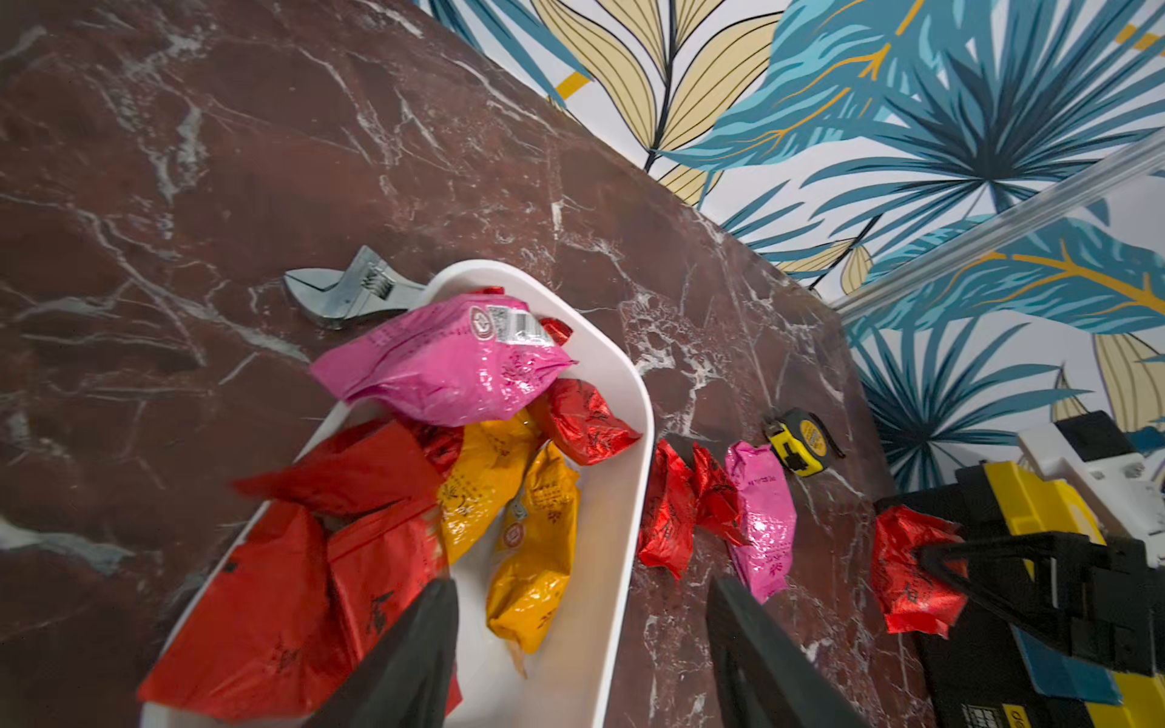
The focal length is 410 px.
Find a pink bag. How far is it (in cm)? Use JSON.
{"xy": [442, 372], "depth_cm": 15.6}
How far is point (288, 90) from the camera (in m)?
0.283
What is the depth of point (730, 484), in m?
0.339
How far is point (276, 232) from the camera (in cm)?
24.3
